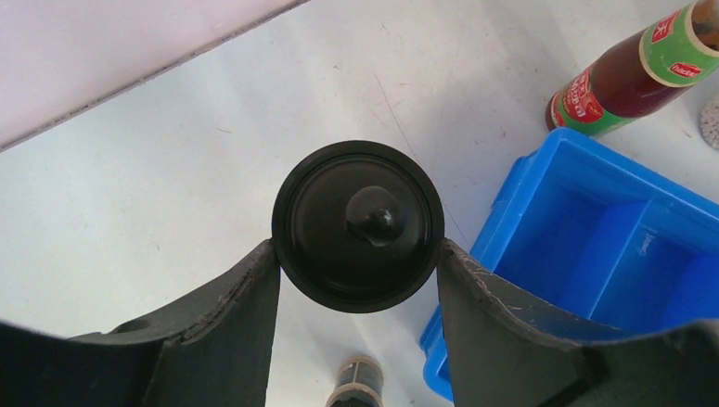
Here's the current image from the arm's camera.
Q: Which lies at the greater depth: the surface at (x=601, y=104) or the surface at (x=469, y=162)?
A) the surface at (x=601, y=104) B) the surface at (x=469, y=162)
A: B
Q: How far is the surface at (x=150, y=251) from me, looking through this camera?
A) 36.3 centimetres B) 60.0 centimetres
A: A
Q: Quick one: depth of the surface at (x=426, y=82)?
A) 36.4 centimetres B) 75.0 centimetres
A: A
